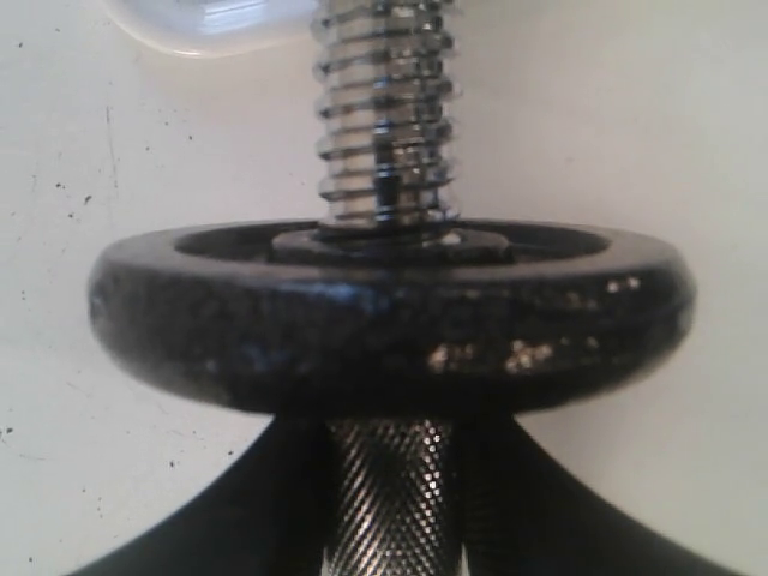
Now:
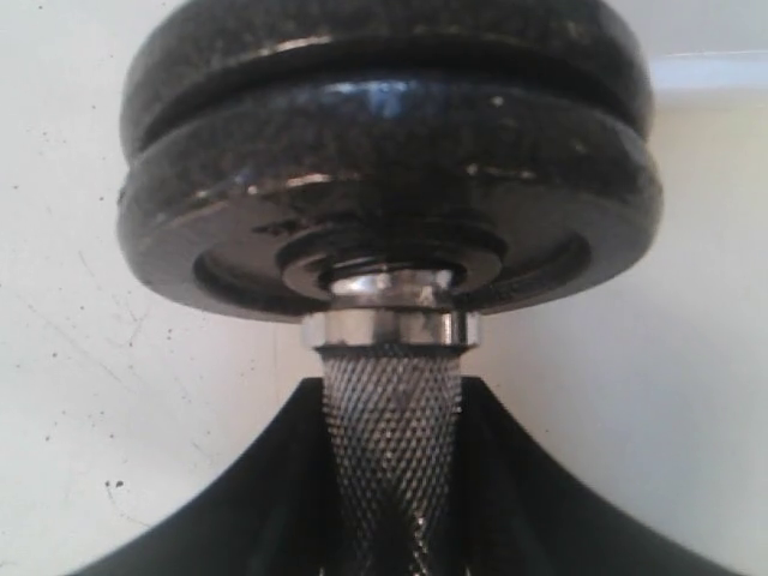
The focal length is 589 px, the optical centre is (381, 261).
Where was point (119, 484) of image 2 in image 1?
[11, 430]
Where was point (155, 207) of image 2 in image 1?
moved
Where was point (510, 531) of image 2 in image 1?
on the gripper
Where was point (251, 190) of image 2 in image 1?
moved
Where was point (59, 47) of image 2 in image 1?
out of view
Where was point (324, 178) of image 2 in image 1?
moved
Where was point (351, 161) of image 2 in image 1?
moved
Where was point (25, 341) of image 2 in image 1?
out of view
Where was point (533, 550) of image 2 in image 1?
on the gripper
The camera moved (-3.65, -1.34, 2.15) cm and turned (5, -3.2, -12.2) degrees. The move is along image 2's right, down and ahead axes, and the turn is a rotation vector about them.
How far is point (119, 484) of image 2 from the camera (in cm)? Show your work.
Same point in image 1: (11, 430)
Lens distortion: small
With the camera's turn undone = (11, 430) rotated by (-5, 3.2, 12.2) degrees = (15, 401)
Parallax in x = 15 - 119 = -104 px
Pixels from centre = 15 - 381 = -366 px
Depth = (focal length * move right - pixels from centre * move ahead) / parallax = (589 * (-3.65) - (-366) * 2.15) / (-104) = (-2149.85 - (-786.9)) / (-104) = -1362.95 / (-104) = 13.1 cm
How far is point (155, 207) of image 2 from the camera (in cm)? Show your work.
Same point in image 1: it moved, so can't triangulate
Depth by eye ~ 6.8 cm
